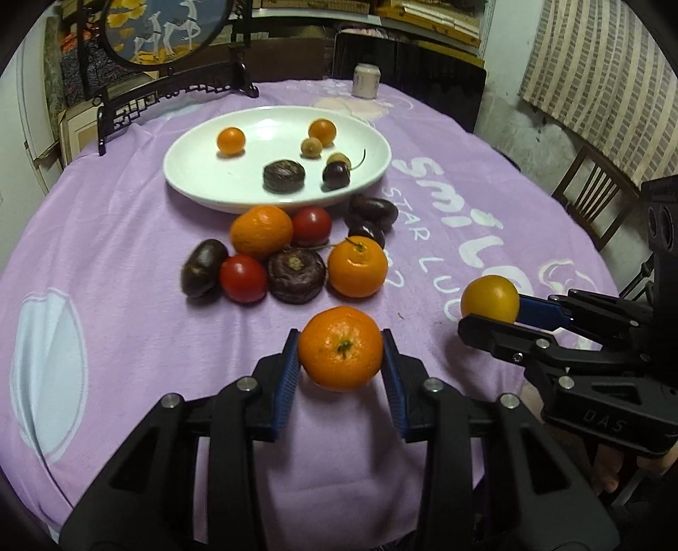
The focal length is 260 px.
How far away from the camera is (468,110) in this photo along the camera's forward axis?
4.182 ft

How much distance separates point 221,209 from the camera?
0.192m

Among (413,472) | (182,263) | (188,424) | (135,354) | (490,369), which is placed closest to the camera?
(188,424)

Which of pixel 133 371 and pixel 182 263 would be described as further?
pixel 182 263

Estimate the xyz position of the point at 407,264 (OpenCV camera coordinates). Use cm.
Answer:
(5.6, -0.4, 20.7)

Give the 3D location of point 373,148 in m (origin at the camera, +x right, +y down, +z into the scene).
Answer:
(0.042, -0.147, 0.290)

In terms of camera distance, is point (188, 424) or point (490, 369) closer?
point (188, 424)

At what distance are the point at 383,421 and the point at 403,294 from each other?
93mm

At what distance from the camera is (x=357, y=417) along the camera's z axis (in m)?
0.125

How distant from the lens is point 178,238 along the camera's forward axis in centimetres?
19.4

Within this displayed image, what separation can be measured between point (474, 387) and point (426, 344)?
4.5cm

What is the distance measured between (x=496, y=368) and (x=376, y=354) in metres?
0.108

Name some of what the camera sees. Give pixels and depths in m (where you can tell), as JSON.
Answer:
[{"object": "round painted screen", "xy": [169, 30]}, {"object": "wooden chair", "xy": [593, 190]}, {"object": "orange tangerine", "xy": [340, 347], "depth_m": 0.100}, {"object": "white jar", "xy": [365, 79], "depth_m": 0.507}, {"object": "white plate", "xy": [198, 169], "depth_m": 0.249}]

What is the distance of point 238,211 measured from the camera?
0.191 m

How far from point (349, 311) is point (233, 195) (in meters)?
0.179

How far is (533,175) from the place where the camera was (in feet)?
3.815

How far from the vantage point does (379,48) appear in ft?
6.339

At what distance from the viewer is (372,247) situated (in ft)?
0.541
